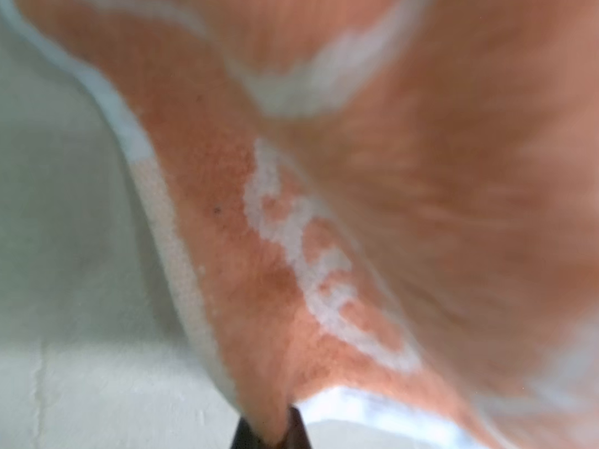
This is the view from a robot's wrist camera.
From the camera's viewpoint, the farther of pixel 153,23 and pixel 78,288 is pixel 78,288.
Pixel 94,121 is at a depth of 7.5 cm.
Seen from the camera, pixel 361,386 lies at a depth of 11.1 cm.
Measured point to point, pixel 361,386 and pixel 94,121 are 9.6 cm apart.
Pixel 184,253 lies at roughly 8.8 cm from the camera.
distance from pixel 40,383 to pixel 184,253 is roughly 6.0 cm
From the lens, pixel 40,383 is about 10.1 cm away.
